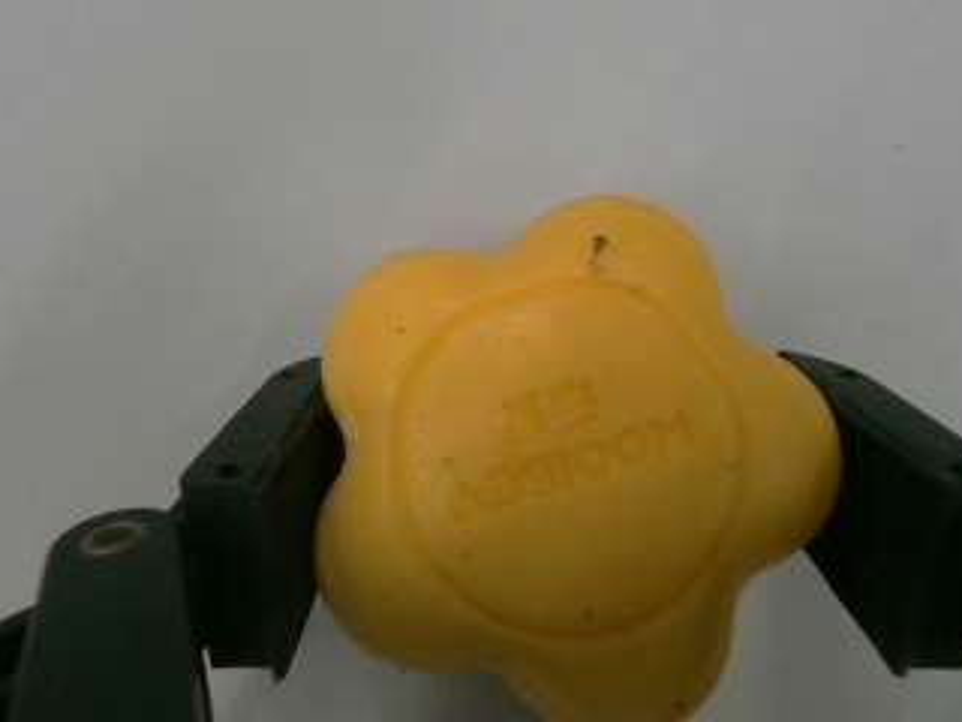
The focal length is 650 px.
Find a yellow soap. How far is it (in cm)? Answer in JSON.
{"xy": [593, 449], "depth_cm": 6.2}
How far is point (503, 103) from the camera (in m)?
0.11
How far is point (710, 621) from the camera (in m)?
0.07
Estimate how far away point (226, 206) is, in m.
0.11
